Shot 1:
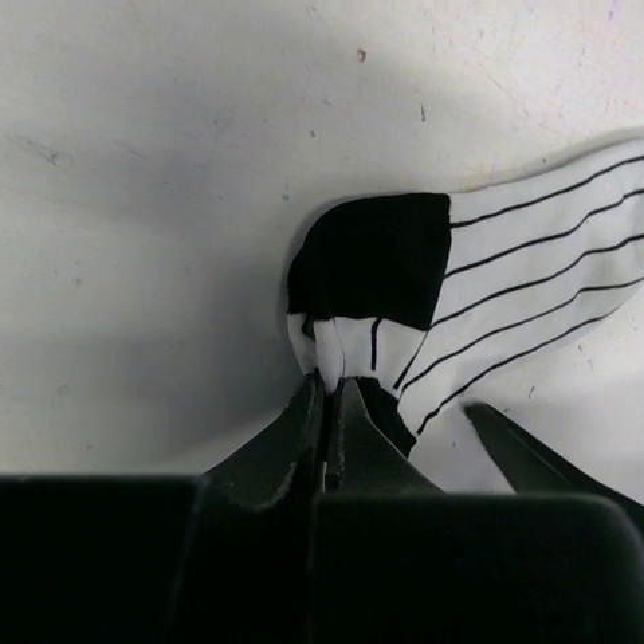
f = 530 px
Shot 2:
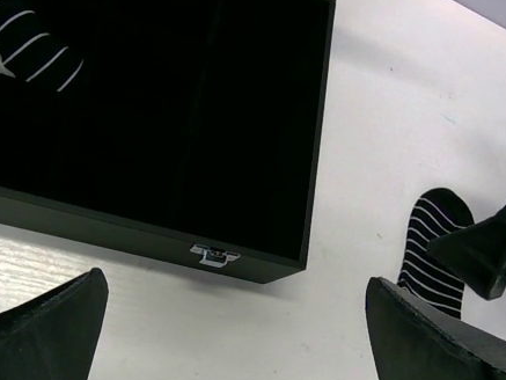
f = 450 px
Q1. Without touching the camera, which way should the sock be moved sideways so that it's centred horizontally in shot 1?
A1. Left.

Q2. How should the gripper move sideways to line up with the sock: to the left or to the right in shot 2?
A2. Left.

